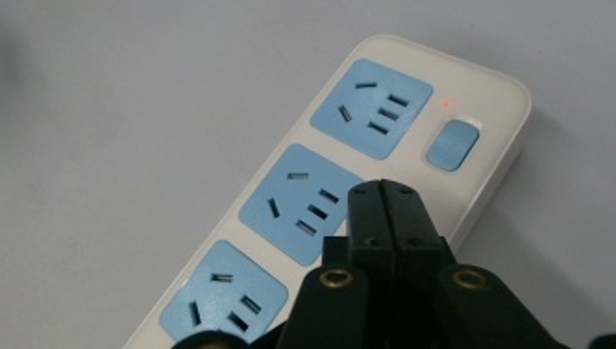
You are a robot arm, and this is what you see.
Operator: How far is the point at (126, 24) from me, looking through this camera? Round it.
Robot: roughly 27 cm
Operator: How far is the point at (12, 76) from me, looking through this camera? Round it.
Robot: roughly 29 cm
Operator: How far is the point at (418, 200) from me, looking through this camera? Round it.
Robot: roughly 9 cm
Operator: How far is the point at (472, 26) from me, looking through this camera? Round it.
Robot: roughly 18 cm
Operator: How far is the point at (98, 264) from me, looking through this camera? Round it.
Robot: roughly 19 cm
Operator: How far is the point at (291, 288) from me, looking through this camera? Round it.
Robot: roughly 12 cm
